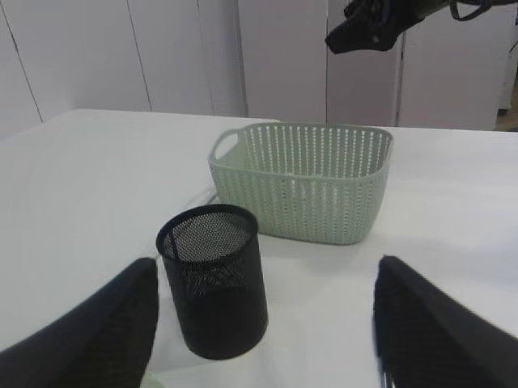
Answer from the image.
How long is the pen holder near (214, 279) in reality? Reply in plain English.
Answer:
About 0.133 m.
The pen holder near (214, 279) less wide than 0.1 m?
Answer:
yes
